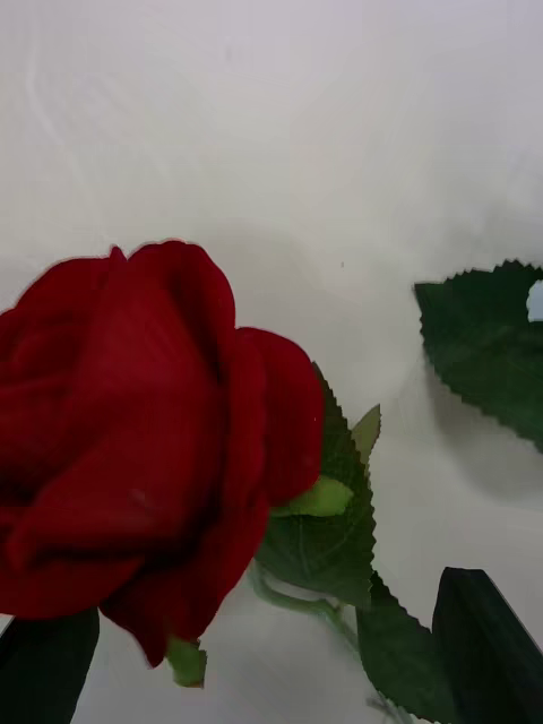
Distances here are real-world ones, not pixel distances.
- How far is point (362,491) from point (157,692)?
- 4.4 in
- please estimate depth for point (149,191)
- 5.3 in
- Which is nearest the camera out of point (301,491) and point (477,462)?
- point (301,491)
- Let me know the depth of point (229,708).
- 6.4 in
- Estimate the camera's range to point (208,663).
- 6.2 in
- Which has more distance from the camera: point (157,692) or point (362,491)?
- point (157,692)
